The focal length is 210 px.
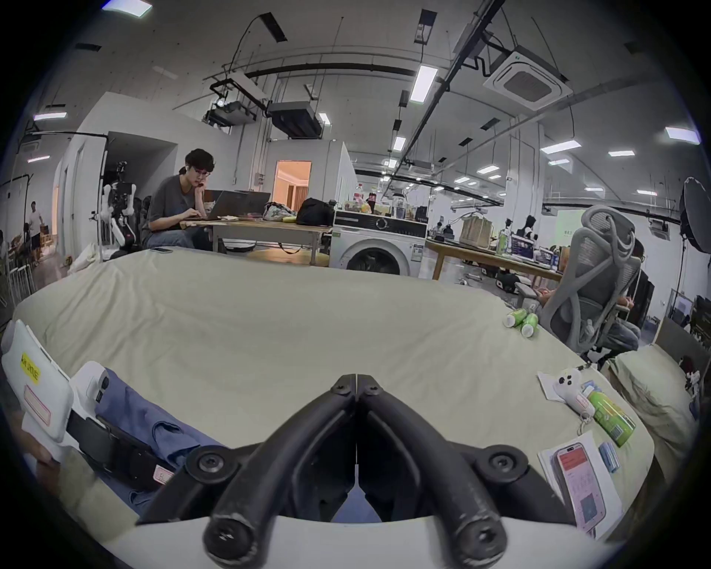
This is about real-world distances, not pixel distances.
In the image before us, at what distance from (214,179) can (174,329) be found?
6.067 meters

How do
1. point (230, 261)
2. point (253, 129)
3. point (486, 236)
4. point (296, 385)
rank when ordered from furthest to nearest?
point (253, 129) → point (486, 236) → point (230, 261) → point (296, 385)

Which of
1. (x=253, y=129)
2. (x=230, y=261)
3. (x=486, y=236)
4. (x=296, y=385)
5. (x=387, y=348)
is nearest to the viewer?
(x=296, y=385)

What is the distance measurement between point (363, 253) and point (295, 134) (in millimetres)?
5748

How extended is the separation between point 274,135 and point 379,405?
748.5 centimetres

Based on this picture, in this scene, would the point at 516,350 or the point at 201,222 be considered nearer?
the point at 516,350

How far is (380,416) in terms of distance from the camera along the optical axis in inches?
2.90

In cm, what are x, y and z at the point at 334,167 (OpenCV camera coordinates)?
(-62.4, -344.3, 553.0)

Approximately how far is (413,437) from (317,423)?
0.036m

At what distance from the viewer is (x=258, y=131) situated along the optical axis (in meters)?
4.508

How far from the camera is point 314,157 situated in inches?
212.71

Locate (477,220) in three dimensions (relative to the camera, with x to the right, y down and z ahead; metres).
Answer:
(0.818, -0.433, 1.224)

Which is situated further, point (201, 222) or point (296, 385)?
point (201, 222)

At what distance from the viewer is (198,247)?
1.222 meters

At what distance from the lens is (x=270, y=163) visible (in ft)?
17.601

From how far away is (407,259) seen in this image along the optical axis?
51.56 inches

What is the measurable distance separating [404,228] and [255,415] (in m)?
1.240

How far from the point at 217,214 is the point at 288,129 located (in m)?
5.301

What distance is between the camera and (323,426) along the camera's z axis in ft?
0.228

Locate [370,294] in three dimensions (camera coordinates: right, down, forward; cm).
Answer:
(4.9, 3.1, 69.3)

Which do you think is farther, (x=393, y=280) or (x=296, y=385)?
(x=393, y=280)

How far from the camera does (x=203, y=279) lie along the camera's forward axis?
0.605 metres

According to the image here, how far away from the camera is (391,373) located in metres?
0.330
